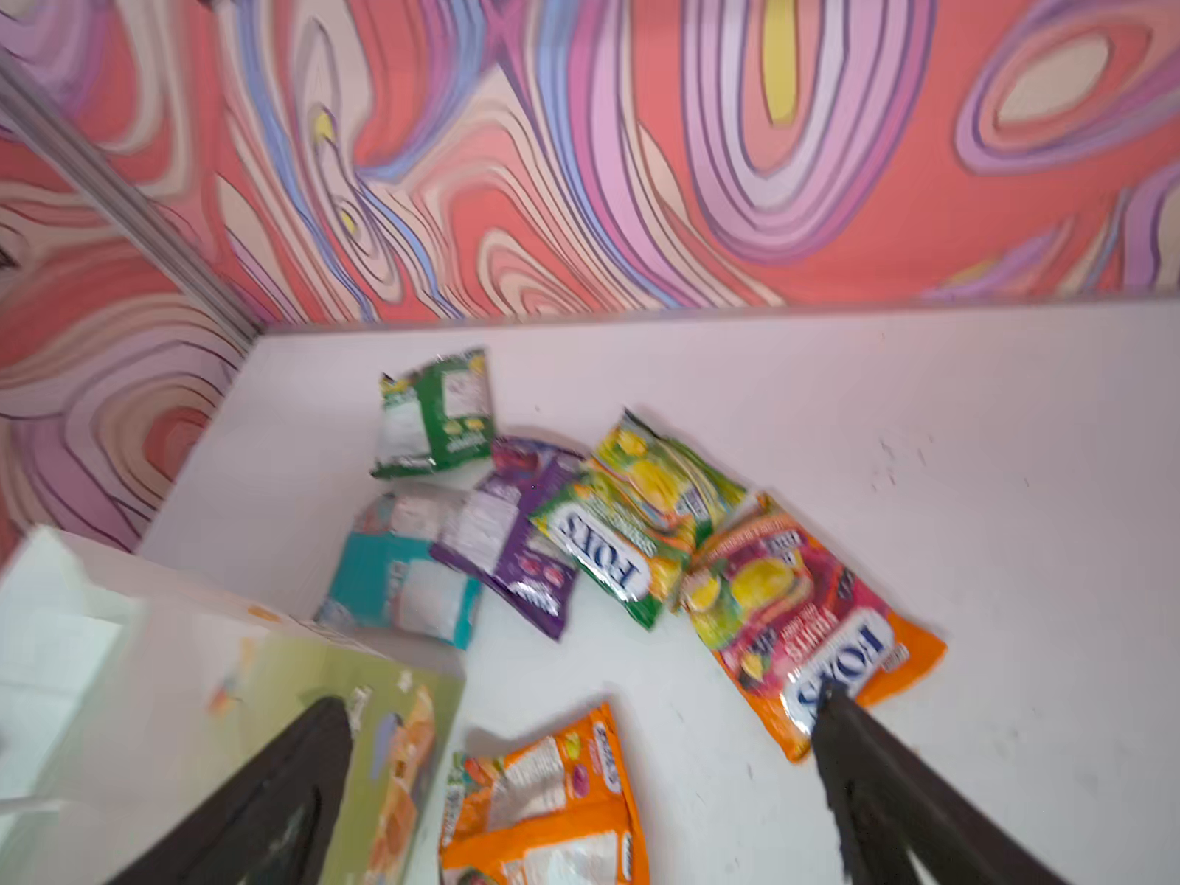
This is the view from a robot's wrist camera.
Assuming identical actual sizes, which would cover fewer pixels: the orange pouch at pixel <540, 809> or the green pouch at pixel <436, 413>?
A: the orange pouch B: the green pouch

B

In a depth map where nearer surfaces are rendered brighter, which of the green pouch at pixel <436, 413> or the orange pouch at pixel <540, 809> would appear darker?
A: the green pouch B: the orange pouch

A

